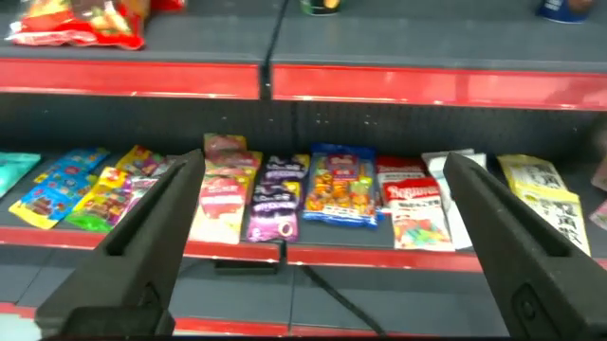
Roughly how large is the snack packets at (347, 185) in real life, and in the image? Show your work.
Physical size ≈ 16.1 cm
Opposite edges: (309, 181), (378, 189)
Apparent size = √((378 - 309)² + (189 - 181)²) = 69 px
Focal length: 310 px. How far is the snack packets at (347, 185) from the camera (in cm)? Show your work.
Depth = focal length × physical size / apparent size = 310 × 16.1 / 69 = 72.3 cm
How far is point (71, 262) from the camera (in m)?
1.097
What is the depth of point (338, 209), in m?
0.680
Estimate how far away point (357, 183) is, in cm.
72.7
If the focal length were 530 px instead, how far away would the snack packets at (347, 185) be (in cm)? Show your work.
Depth = focal length × physical size / apparent size = 530 × 16.1 / 69 = 123.7 cm
